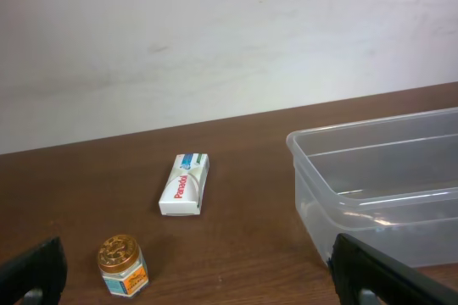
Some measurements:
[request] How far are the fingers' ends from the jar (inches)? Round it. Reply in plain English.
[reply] It measures 7 in.
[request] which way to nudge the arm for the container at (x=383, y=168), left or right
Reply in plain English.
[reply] That's right.
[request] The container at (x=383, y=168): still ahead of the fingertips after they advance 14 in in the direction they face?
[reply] No.
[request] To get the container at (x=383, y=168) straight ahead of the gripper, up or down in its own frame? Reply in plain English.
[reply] Move down.
